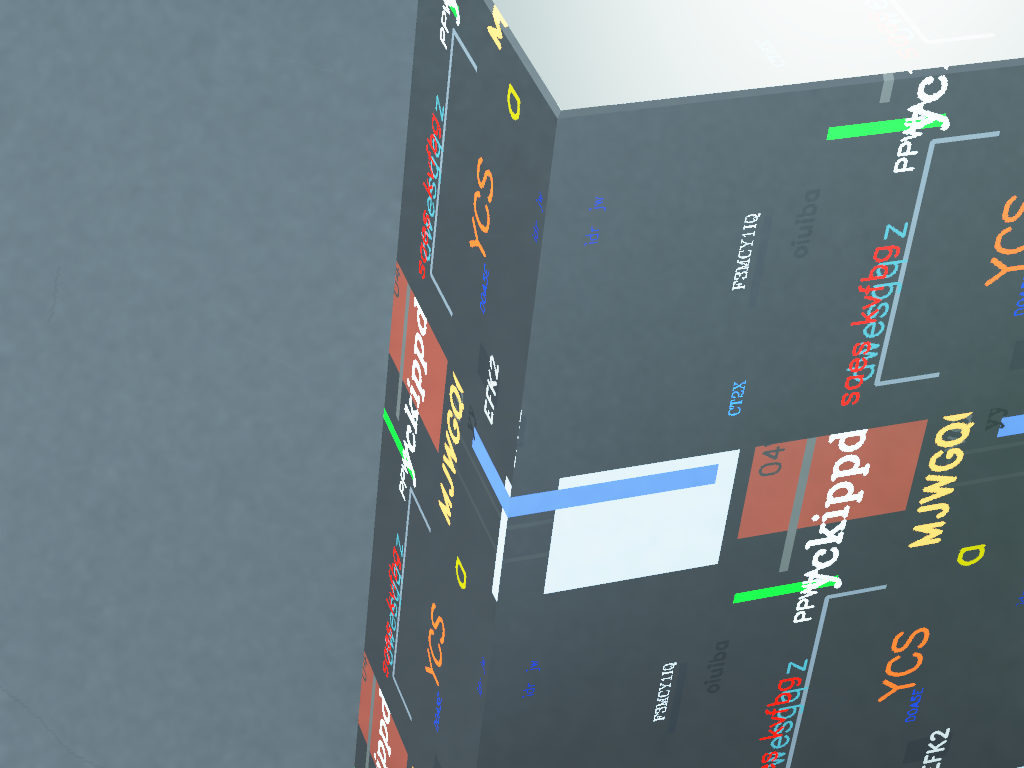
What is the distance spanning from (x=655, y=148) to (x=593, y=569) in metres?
0.084

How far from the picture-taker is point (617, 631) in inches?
17.95

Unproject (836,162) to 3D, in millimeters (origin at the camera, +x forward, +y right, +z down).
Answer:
(405, 49, -34)

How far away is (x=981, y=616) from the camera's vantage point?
48.7cm

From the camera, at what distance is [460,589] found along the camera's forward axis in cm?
46.0

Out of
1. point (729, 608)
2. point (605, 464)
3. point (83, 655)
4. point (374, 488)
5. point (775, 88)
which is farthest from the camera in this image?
point (374, 488)

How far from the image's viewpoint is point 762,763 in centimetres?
49.3

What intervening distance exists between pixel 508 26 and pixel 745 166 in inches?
1.62

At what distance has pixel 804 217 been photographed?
410mm

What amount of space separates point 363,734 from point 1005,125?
0.199 m

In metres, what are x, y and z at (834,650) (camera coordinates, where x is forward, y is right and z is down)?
(0.479, 0.058, 0.048)

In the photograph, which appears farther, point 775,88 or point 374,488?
point 374,488

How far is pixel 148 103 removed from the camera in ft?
2.580

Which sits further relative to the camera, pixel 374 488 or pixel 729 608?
pixel 374 488

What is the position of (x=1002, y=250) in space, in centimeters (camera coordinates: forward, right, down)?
(42.9, 7.9, -2.1)

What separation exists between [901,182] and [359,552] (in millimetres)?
262

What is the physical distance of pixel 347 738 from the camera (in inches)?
23.50

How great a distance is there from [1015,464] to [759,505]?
4.9cm

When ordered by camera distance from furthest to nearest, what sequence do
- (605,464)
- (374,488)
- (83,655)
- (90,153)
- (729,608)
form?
(90,153) > (374,488) > (83,655) > (729,608) > (605,464)

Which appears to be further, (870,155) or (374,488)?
(374,488)

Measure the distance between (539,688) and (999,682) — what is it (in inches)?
3.82

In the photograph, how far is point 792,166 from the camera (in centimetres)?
40.2

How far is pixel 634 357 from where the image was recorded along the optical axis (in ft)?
1.366
